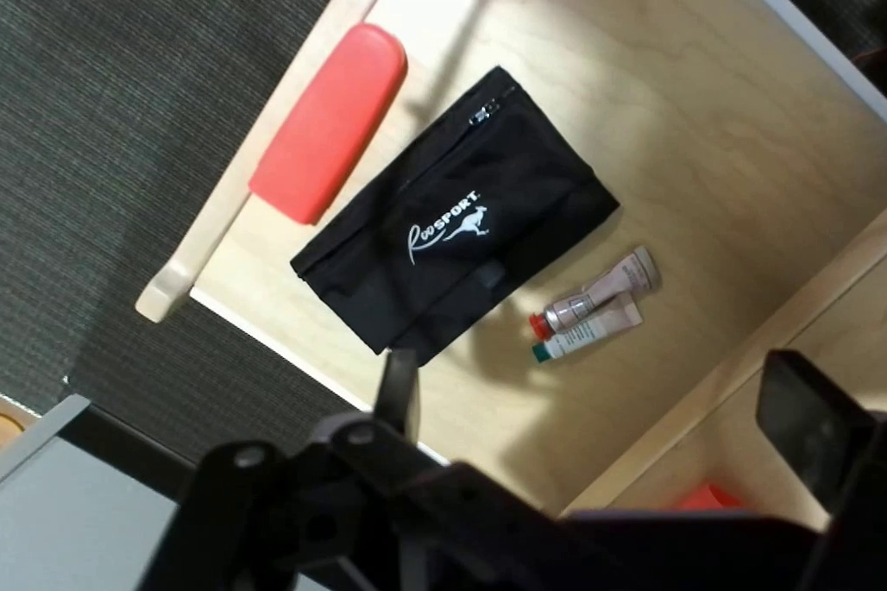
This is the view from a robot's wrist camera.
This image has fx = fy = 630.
| width of the black case | 0.104 m |
| length of the black case | 0.167 m |
| estimated 3D distance, the sliding tray near (721, 190) to the black case near (471, 251) | 0.145 m |
